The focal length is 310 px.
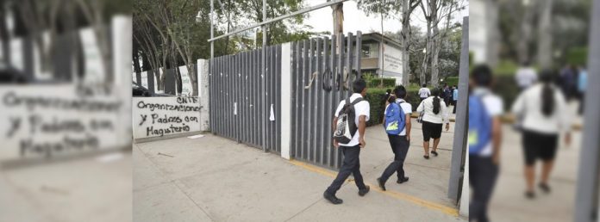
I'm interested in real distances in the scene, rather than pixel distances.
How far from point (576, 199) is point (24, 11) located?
75 cm

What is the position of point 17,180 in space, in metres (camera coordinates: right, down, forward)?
(-0.40, 0.10, 0.44)

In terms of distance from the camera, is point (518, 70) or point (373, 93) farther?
point (373, 93)

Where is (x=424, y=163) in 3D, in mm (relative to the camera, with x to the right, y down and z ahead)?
(2105, 896, 5270)

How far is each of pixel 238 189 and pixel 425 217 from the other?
2293 millimetres

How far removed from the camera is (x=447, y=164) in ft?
17.0

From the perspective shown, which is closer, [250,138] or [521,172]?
[521,172]

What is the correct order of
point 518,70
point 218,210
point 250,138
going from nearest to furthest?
1. point 518,70
2. point 218,210
3. point 250,138

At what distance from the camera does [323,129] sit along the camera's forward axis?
189 inches

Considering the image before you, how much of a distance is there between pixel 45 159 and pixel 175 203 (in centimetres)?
361

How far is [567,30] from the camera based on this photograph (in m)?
0.34

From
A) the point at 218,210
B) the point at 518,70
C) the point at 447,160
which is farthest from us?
the point at 447,160

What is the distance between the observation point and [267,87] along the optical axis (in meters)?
5.99

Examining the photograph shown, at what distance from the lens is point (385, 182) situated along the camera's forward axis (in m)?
4.27

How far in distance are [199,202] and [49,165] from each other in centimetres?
355

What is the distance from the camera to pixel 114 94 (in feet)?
1.59

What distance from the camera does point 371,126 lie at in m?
9.76

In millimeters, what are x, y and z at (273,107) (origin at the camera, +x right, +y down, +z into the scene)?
(-495, -73, 5875)

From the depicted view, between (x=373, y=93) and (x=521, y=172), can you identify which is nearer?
(x=521, y=172)

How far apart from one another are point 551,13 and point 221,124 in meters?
7.84

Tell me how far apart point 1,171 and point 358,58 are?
4155 millimetres

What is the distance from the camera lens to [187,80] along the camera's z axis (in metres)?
13.0

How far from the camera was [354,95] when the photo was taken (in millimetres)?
3775
